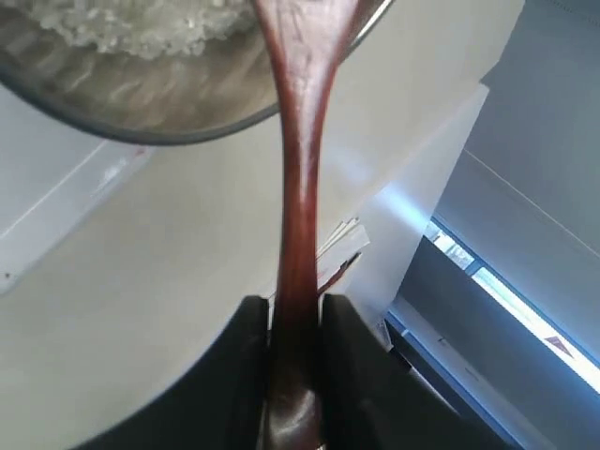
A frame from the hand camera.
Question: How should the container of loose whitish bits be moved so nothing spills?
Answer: Keep it level and move slowly

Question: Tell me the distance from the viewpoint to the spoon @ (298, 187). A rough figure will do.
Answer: 10 centimeters

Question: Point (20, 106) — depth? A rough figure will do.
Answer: 15 centimeters

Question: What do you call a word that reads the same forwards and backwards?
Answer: A palindrome

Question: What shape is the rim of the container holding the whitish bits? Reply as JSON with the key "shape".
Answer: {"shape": "round"}

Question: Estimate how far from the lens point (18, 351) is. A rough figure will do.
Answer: 25 centimeters

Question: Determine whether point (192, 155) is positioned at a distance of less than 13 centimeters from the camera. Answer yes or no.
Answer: No

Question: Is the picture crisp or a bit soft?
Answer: A bit soft

